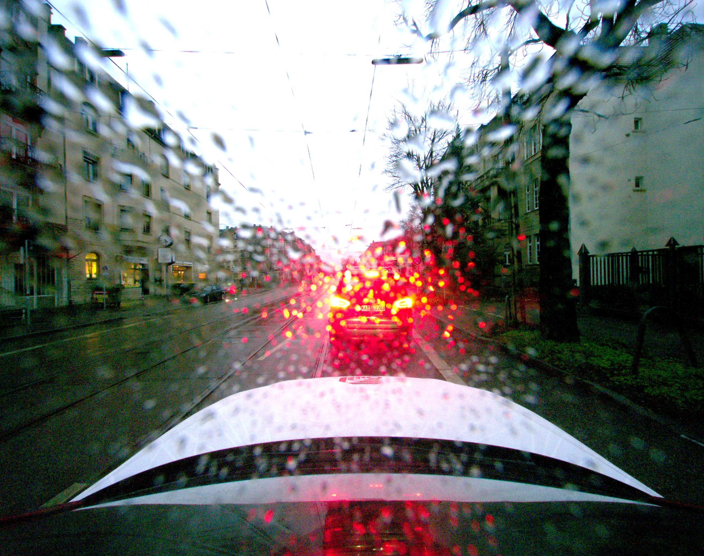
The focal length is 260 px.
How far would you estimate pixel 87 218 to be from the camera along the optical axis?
18.6 meters

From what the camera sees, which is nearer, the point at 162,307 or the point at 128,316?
the point at 128,316

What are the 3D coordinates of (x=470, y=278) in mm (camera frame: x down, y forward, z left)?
(151, 16544, -7128)

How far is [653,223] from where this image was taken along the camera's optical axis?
17.2 m

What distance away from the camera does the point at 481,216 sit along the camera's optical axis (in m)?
23.7

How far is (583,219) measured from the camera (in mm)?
17152

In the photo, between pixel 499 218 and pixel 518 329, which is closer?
pixel 518 329

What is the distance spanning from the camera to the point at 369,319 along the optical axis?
5.26 m

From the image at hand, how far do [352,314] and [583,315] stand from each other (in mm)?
8502

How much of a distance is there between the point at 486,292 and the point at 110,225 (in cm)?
2755

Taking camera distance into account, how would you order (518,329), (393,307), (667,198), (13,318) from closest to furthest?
(393,307), (518,329), (13,318), (667,198)

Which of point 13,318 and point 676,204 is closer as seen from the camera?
point 13,318

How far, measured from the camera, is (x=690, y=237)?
50.5 feet

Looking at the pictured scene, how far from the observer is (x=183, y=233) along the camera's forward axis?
29448 millimetres

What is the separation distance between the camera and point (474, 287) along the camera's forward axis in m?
16.5

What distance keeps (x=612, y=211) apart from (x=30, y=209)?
35.6 metres

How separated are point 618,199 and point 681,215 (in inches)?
120

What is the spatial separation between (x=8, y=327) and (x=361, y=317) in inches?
519

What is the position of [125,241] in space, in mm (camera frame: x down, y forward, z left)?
(-2724, 20725, 18183)

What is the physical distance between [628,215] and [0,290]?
36.8 m

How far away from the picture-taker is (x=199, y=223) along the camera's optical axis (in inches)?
1299

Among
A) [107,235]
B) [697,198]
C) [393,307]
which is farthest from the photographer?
[107,235]

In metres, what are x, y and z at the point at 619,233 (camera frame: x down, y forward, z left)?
(-2.79, 17.31, -17.24)
